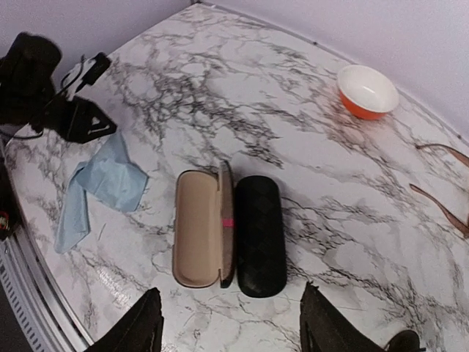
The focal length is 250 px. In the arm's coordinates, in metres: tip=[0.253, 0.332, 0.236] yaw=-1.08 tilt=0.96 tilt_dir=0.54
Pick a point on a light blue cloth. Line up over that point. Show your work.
Light blue cloth: pixel (108, 176)
Where the gripper would land: (243, 302)
Error right in the image ≈ -0.219 m
Error up in the image ≈ 0.190 m
Image right, in the arm's axes = (cos(yaw), sin(yaw)) = (cos(-1.08), sin(-1.08)) = (0.471, -0.882)
Image up, in the arm's axes = (-sin(yaw), cos(yaw)) = (0.882, 0.471)
Move = error right × image right + error up × image up = -0.219 × (0.471, -0.882) + 0.190 × (0.882, 0.471) = (0.064, 0.283) m
New position = tip + move = (0.253, 0.332) + (0.064, 0.283) = (0.317, 0.615) m
Distance to move = √(0.064² + 0.283²) = 0.290 m
Already lined up (within 0.02 m)? 0.290 ≥ 0.02, so no
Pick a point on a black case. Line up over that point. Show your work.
Black case: pixel (258, 208)
Where the gripper would land: (243, 302)
Error right in the image ≈ 0.023 m
Error up in the image ≈ 0.113 m
Image right, in the arm's axes = (cos(yaw), sin(yaw)) = (cos(-1.08), sin(-1.08)) = (0.471, -0.882)
Image up, in the arm's axes = (-sin(yaw), cos(yaw)) = (0.882, 0.471)
Move = error right × image right + error up × image up = 0.023 × (0.471, -0.882) + 0.113 × (0.882, 0.471) = (0.110, 0.033) m
New position = tip + move = (0.253, 0.332) + (0.110, 0.033) = (0.363, 0.365) m
Distance to move = √(0.110² + 0.033²) = 0.115 m
Already lined up (within 0.02 m)? 0.115 ≥ 0.02, so no
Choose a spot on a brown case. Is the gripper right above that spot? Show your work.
Brown case: pixel (204, 224)
Where the gripper would land: (243, 302)
Error right in the image ≈ -0.049 m
Error up in the image ≈ 0.103 m
Image right, in the arm's axes = (cos(yaw), sin(yaw)) = (cos(-1.08), sin(-1.08)) = (0.471, -0.882)
Image up, in the arm's axes = (-sin(yaw), cos(yaw)) = (0.882, 0.471)
Move = error right × image right + error up × image up = -0.049 × (0.471, -0.882) + 0.103 × (0.882, 0.471) = (0.068, 0.092) m
New position = tip + move = (0.253, 0.332) + (0.068, 0.092) = (0.321, 0.424) m
Distance to move = √(0.068² + 0.092²) = 0.114 m
Lined up (within 0.02 m)? 0.114 ≥ 0.02, so no
